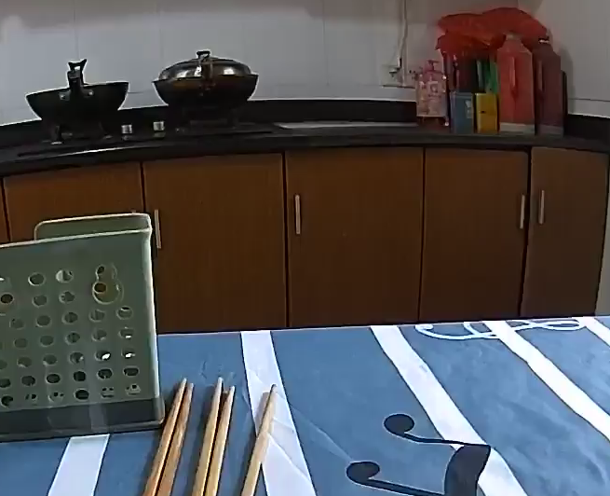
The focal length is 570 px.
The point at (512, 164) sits 1703 millimetres from the camera.
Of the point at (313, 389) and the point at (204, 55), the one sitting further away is the point at (204, 55).
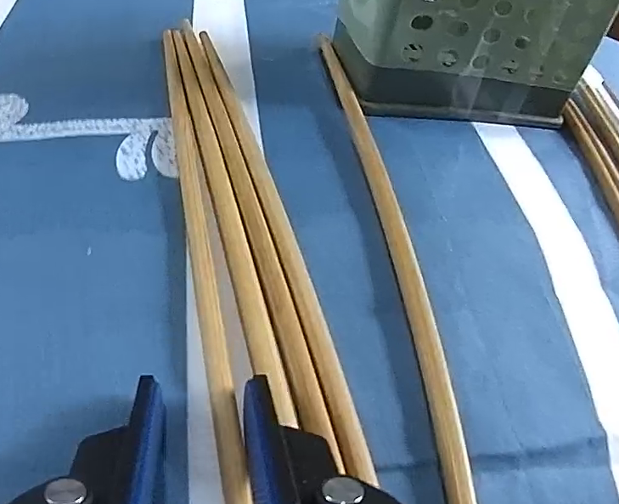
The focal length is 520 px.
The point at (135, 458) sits 81 millimetres from the camera.
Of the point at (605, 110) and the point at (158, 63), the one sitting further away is the point at (605, 110).
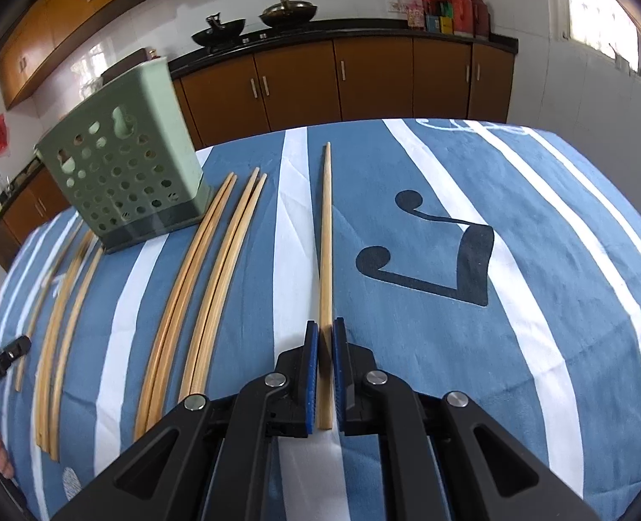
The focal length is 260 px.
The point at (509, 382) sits 95 millimetres from the camera.
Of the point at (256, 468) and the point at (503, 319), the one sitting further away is the point at (503, 319).
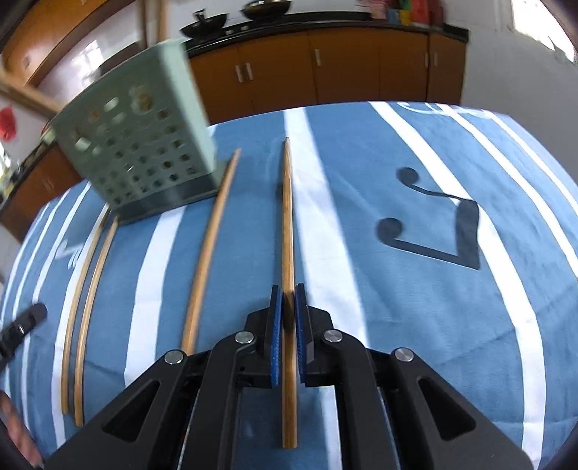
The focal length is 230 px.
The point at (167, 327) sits 127 millimetres from the camera.
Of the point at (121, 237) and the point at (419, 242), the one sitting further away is the point at (121, 237).
